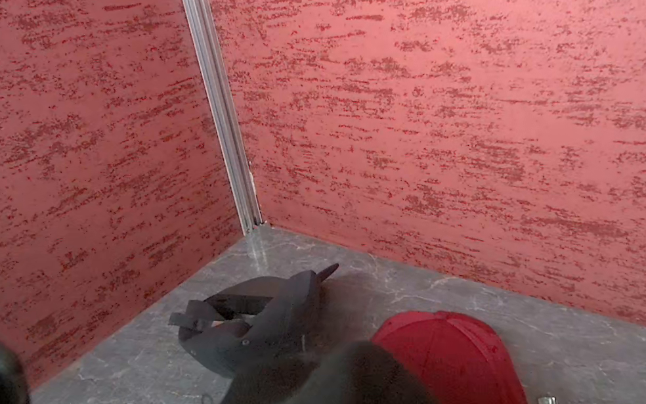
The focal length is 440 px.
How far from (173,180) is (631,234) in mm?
754

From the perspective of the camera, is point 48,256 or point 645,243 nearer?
point 645,243

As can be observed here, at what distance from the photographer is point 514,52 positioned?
51.4cm

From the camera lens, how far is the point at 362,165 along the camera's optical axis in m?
0.752

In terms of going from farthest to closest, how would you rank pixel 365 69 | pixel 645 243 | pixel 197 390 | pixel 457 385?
pixel 365 69
pixel 197 390
pixel 645 243
pixel 457 385

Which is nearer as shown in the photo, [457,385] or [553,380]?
[457,385]

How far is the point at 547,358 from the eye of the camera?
541 mm

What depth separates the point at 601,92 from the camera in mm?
473

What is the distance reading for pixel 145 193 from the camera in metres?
0.829

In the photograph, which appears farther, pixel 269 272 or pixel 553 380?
pixel 269 272

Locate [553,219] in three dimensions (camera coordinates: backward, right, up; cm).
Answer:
(-57.5, 31.1, -2.1)

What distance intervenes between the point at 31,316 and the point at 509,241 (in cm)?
73.4

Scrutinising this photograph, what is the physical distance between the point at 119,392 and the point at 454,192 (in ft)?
1.778

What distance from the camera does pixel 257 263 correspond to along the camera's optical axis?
85.6 cm

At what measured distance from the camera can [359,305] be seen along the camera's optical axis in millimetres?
696

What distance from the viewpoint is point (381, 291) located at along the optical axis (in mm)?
710

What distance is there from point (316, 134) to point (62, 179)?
40.8cm

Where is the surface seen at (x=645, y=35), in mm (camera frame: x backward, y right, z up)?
(-427, 331, 159)

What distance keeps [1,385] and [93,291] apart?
78.2 centimetres

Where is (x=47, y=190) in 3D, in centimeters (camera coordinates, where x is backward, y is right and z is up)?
(-70.5, -41.6, 1.8)

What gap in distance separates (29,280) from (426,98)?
647 mm

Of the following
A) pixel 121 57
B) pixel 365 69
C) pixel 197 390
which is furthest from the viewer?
pixel 121 57

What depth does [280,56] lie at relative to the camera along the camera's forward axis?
2.506 ft
